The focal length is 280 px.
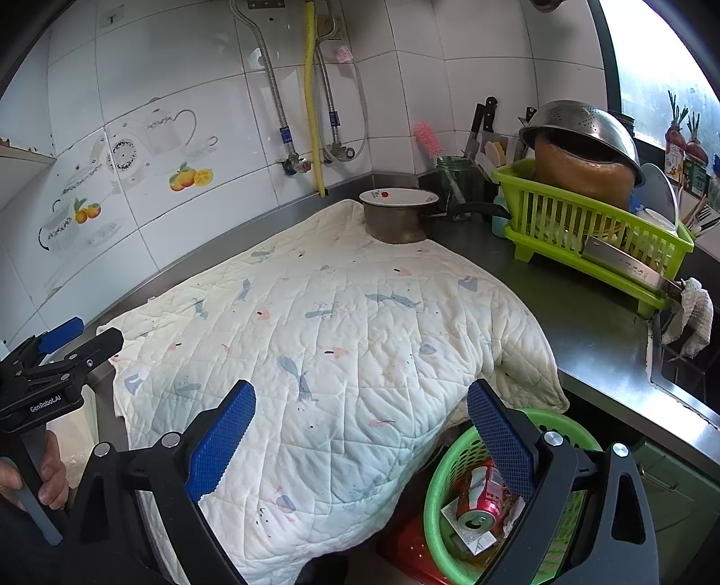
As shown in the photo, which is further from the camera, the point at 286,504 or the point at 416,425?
the point at 416,425

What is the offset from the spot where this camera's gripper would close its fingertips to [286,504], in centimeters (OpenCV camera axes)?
(-7.6, 16.8, 9.6)

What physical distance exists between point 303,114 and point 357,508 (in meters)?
0.769

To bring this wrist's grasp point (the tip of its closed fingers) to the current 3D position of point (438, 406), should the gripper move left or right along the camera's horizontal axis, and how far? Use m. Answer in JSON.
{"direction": "right", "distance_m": 0.093}

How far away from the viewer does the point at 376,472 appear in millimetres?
257

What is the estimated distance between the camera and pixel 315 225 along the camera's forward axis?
677mm

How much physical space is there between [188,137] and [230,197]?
17.7 centimetres

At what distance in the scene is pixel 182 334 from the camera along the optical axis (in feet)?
1.568

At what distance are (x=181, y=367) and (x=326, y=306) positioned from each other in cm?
28.4

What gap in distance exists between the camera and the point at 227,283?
0.575 m

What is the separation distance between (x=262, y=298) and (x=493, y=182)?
615mm

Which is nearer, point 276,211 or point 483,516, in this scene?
point 483,516

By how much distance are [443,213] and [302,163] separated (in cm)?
32.9

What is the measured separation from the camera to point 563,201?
1.148 ft

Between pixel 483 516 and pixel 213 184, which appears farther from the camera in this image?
pixel 213 184

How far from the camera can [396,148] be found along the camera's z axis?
66.0cm

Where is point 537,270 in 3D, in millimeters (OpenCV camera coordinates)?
(354, -71, 464)

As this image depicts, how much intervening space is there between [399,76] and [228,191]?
0.498 metres

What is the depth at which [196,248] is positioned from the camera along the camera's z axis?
52.5 cm

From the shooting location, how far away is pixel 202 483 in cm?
6.3

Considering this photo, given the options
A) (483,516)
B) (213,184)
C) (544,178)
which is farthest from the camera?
(213,184)

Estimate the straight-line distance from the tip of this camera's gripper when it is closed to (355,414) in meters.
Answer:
0.196

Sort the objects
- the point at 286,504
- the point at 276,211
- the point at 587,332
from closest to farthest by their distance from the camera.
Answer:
the point at 286,504, the point at 587,332, the point at 276,211

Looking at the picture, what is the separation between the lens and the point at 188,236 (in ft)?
1.663

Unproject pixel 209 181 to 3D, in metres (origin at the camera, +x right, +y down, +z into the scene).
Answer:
(-0.322, -0.268, 0.489)

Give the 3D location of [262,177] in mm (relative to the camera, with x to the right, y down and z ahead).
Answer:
(-225, -300, 568)

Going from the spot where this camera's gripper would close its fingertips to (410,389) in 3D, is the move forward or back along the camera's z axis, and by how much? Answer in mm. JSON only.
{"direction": "forward", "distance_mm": 187}
